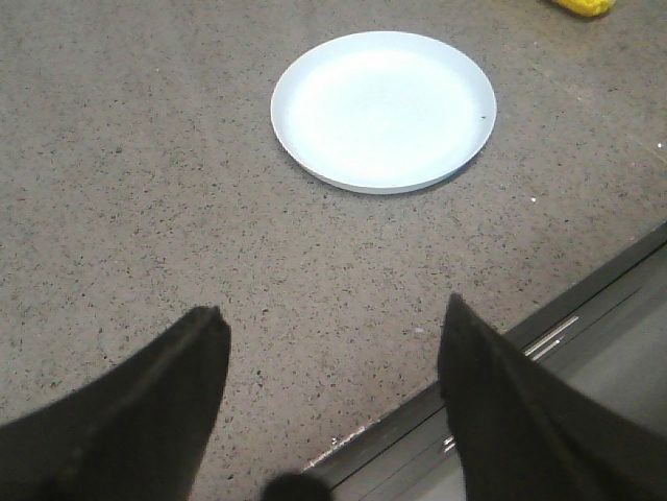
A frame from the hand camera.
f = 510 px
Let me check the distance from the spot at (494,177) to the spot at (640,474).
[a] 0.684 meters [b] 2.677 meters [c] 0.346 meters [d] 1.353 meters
c

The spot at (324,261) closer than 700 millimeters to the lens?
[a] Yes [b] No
a

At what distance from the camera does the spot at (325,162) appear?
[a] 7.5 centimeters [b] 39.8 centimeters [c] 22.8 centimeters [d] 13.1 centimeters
b

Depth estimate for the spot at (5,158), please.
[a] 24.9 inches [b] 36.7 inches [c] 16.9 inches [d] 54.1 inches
c

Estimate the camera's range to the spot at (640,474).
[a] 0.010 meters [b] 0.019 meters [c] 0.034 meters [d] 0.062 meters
d

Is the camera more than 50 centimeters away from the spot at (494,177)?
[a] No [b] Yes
a

